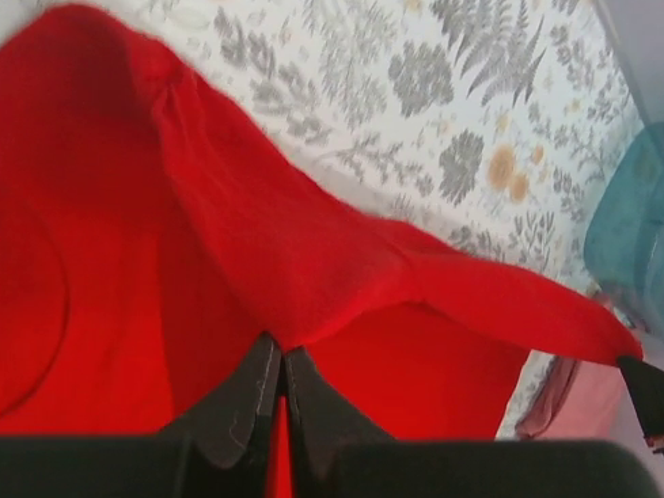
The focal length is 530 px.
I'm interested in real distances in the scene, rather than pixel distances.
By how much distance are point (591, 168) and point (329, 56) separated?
0.392 metres

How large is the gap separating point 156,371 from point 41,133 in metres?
0.151

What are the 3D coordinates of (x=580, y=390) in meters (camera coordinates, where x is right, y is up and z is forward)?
(0.317, -0.181, 0.698)

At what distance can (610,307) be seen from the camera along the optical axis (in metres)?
0.702

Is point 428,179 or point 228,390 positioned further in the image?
point 428,179

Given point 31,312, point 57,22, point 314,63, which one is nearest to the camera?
point 57,22

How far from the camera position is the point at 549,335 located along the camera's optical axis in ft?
1.425

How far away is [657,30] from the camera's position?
1.906 ft

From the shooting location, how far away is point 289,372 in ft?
0.354

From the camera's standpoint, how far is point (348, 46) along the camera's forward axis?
35.8 centimetres

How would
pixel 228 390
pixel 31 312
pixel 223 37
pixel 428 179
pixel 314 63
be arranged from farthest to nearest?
1. pixel 428 179
2. pixel 314 63
3. pixel 223 37
4. pixel 31 312
5. pixel 228 390

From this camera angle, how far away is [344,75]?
0.361 metres

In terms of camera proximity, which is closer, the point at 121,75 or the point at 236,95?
the point at 121,75

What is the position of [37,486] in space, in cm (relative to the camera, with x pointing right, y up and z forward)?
(-1.7, -1.4, 2.9)

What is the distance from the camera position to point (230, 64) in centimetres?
30.6

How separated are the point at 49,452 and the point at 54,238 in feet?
0.864

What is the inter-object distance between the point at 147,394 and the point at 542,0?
0.448m

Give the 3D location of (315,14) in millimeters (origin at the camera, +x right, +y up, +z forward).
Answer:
(-11, 144, 335)

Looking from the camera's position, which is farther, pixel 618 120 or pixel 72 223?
pixel 618 120

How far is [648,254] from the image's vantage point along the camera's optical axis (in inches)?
22.56

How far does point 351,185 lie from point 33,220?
215mm

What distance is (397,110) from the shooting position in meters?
0.401
